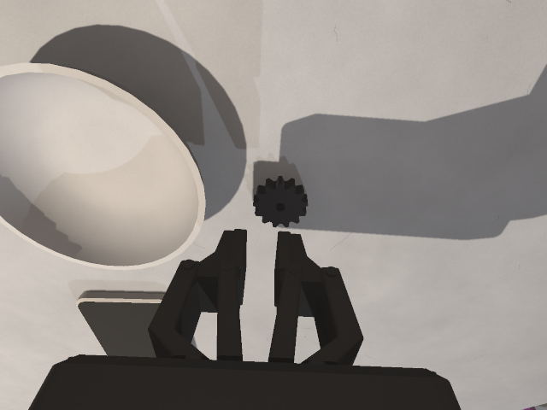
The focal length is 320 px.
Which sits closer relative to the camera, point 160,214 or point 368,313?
point 160,214

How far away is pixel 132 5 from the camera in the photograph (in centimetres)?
12.1

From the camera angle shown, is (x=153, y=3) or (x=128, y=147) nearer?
(x=153, y=3)

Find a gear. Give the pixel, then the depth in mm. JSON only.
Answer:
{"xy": [280, 195], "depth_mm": 162}

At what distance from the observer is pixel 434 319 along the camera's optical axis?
0.23 m

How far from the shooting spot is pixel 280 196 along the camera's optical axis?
0.16m

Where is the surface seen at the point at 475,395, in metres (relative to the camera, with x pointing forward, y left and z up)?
(0.307, -0.193, -0.181)

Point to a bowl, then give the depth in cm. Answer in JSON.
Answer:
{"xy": [94, 170], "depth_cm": 16.1}

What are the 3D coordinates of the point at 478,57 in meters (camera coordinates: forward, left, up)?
(0.128, -0.082, 0.059)

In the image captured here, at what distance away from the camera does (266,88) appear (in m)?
0.14

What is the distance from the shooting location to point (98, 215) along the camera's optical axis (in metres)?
0.17

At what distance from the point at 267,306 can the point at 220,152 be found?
12.5 centimetres

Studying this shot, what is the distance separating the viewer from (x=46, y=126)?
0.478 ft

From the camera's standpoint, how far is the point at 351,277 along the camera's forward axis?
0.689ft

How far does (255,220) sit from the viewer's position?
18.3 cm

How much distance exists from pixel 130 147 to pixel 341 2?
0.359ft

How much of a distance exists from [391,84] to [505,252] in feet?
0.43

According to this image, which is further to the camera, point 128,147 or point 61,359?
point 61,359

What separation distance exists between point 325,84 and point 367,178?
0.174 ft

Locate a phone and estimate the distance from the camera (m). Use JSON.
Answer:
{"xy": [120, 320], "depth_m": 0.233}
